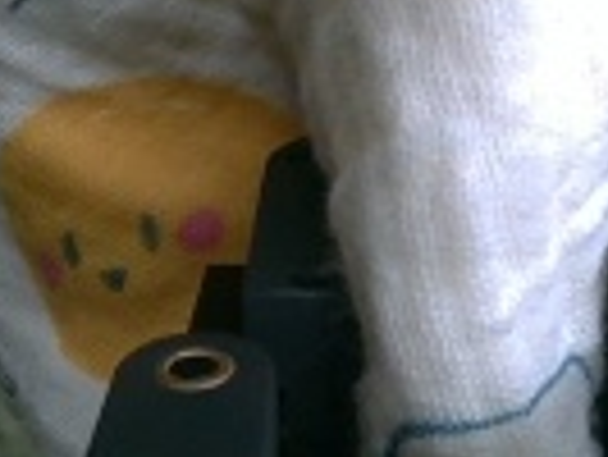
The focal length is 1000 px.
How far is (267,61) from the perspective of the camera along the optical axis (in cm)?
11.2

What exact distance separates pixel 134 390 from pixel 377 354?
0.75 inches

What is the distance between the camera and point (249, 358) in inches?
2.93

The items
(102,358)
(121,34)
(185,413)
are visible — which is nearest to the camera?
(185,413)

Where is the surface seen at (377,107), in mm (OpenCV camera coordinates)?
(6, -9, 77)

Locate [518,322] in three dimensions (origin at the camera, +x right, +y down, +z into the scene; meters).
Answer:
(0.016, 0.007, 0.075)

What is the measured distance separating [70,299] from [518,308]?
69 mm

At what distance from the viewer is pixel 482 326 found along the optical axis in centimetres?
7.5

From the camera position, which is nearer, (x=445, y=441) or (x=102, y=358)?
(x=445, y=441)

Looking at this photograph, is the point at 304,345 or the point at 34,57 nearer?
the point at 304,345

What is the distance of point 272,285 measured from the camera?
0.263ft

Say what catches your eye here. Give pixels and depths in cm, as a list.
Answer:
- bunched cloth [468, 61]: 7.4 cm

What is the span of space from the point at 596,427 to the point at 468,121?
2.8 cm

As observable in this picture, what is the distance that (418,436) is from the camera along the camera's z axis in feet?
0.252

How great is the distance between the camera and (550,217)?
7.6cm

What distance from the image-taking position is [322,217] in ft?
0.299

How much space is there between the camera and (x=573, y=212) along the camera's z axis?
0.254ft

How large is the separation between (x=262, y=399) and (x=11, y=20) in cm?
6.1
